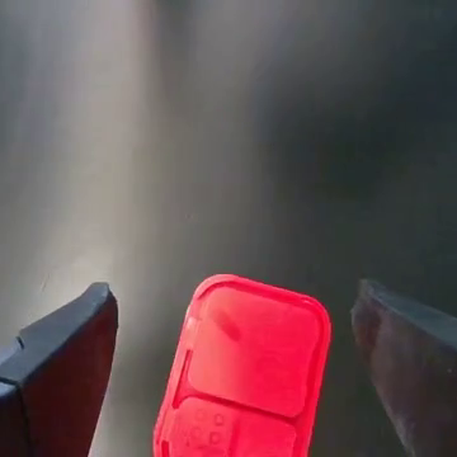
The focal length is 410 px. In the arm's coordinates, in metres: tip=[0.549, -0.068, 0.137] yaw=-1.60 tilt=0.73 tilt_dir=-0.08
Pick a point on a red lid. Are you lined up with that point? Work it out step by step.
Red lid: at (246, 368)
Spot straight below the gripper: (224, 321)
Gap right in the picture ≈ 0.006 m
Gap up in the picture ≈ -0.015 m
Picture right, in the arm's axes = (cos(yaw), sin(yaw)) = (cos(-1.60), sin(-1.60)) = (-0.029, -1.000)
Picture up, in the arm's axes = (-sin(yaw), cos(yaw)) = (1.000, -0.029)
Move = gap right × picture right + gap up × picture up = 0.006 × (-0.029, -1.000) + (-0.015) × (1.000, -0.029) = (-0.015, -0.006) m
New position = tip + move = (0.549, -0.068) + (-0.015, -0.006) = (0.534, -0.074) m
Distance to move = √((-0.015)² + (-0.006)²) = 0.016 m
Lined up (within 0.02 m)? 0.016 < 0.02, so yes
